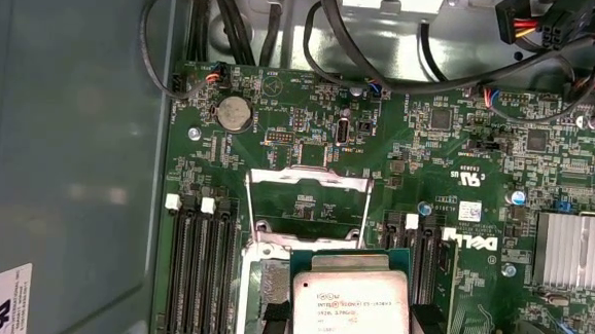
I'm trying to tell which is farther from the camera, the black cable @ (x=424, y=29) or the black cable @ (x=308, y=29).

The black cable @ (x=424, y=29) is the more distant one.

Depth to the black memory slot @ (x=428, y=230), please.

Roughly 23.5 cm.

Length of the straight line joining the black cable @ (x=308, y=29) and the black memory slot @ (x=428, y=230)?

roughly 13.1 cm

